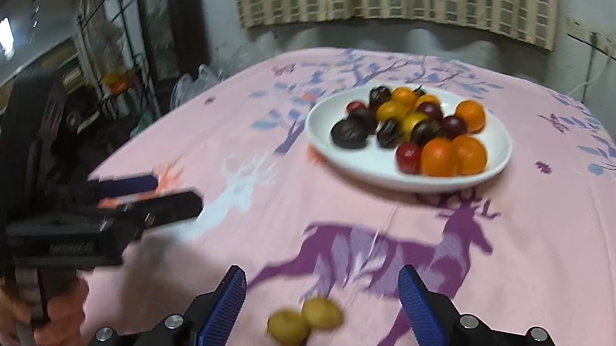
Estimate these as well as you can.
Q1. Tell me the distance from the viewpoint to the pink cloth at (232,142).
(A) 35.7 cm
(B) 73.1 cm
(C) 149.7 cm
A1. (A) 35.7 cm

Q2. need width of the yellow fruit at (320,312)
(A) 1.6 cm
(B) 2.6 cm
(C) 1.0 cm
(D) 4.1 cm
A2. (B) 2.6 cm

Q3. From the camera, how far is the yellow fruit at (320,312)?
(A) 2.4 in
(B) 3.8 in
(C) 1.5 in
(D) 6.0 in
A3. (D) 6.0 in

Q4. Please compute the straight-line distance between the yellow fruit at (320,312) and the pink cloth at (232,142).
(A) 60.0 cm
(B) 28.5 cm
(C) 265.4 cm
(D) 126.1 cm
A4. (B) 28.5 cm

